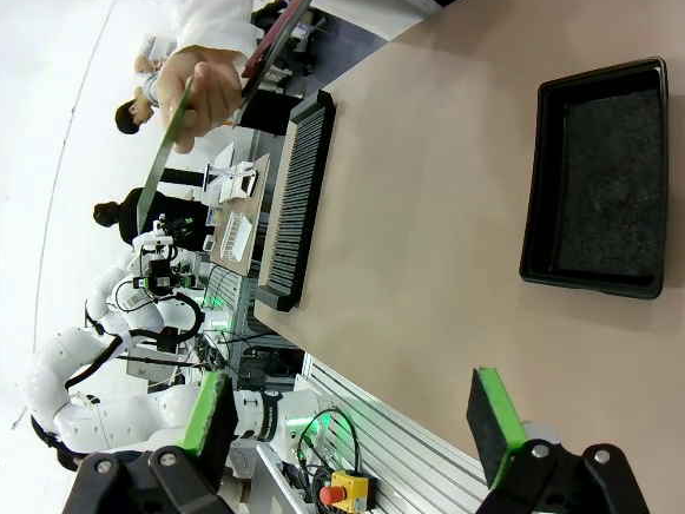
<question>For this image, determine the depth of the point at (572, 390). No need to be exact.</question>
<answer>About 31 centimeters</answer>
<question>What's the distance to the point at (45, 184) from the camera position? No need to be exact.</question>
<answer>About 398 centimeters</answer>
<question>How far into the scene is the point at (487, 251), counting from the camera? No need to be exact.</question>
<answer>About 43 centimeters</answer>
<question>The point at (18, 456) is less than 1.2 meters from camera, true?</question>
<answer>No</answer>
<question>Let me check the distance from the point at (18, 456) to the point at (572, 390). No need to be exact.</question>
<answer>About 468 centimeters</answer>
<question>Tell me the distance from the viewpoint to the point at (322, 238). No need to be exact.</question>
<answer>About 83 centimeters</answer>
